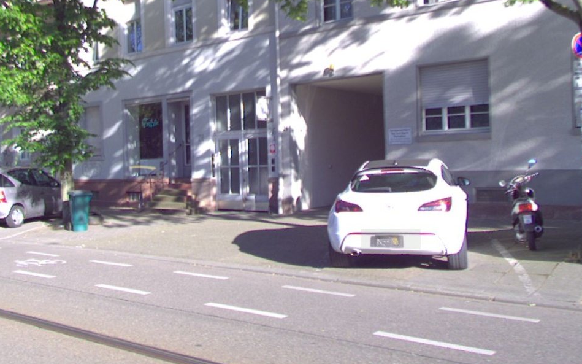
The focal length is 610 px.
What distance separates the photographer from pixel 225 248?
11289mm

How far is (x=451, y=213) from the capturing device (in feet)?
26.1

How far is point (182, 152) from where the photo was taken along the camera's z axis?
19.9m

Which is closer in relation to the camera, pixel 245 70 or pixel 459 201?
pixel 459 201

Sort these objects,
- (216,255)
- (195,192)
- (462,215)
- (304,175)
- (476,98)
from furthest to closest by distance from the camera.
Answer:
(195,192) > (304,175) > (476,98) > (216,255) > (462,215)

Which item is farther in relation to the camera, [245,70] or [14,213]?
[245,70]

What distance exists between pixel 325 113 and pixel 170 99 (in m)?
4.98

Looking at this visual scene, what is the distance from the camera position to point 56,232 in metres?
14.4

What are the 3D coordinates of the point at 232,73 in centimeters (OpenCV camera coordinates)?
(-173, -305, 1765)

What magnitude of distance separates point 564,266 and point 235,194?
41.1 ft

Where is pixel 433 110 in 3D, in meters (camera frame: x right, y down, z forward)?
(3.38, -1.66, 14.97)

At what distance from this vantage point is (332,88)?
18058 mm

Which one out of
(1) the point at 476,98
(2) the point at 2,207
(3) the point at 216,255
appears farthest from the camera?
(2) the point at 2,207

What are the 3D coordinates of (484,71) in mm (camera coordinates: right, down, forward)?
(4196, -2356, 13795)

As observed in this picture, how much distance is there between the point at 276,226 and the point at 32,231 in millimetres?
6305

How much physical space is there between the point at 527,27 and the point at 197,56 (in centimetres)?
942

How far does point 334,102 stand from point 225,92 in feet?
11.0

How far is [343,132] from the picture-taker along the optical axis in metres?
19.1

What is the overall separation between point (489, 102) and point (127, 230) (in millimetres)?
8889

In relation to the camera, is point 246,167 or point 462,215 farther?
point 246,167

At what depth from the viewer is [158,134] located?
895 inches

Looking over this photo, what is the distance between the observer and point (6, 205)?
15.3 m

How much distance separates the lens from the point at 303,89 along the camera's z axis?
17.4 meters
